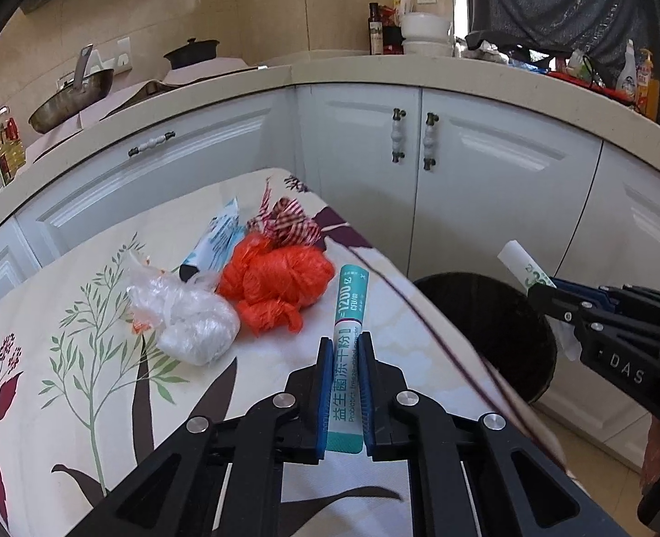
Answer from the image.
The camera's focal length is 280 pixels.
Input: Which is farther out, the orange plastic bag at x=276, y=284 or the teal-and-white sachet at x=348, y=335? Answer in a sentence.
Output: The orange plastic bag is the farther one.
Input: Determine whether the blue-white packet at x=219, y=238 is positioned at a distance of less than 13 cm from the camera.
Output: No
Input: How much farther away does point x=111, y=290 sit than the red-checked wrapper at x=290, y=220? Tell me briefly.
Output: Looks like 4.8 cm.
Input: Which of the two, the beige counter at x=433, y=68 or point x=432, y=370, is further from the camera? Answer in a sentence.
Output: I think the beige counter at x=433, y=68.
Input: depth from camera for the bin at x=488, y=330
Answer in a sentence.
Output: I'd say 46.4 cm.
Input: Between point x=560, y=393 and point x=143, y=303, which is nearer the lens? Answer in a sentence.
Output: The nearer one is point x=143, y=303.
Input: I need to know which is nearer the camera, point x=291, y=210 or point x=439, y=181. Answer in a sentence.
Output: It's point x=291, y=210.
